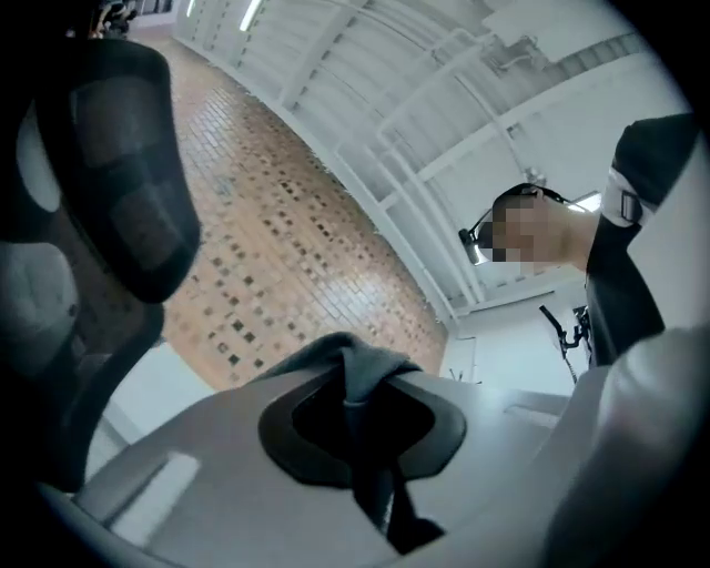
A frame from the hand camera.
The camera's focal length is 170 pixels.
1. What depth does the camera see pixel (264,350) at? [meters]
0.72
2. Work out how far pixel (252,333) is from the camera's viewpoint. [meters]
0.71
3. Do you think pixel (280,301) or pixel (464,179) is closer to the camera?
pixel (280,301)
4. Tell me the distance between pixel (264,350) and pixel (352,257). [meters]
0.84
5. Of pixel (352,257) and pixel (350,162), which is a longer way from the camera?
pixel (350,162)
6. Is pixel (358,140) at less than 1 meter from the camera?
No.
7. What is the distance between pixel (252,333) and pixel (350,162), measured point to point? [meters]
1.83
